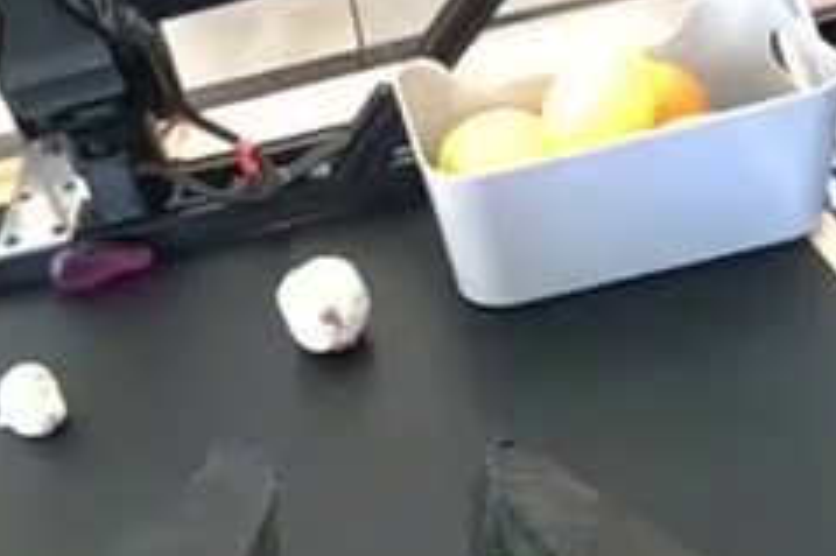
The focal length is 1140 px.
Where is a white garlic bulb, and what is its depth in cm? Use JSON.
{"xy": [320, 288], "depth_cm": 54.5}
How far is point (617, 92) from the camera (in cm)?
54.3
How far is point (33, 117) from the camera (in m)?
0.62
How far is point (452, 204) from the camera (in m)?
0.52
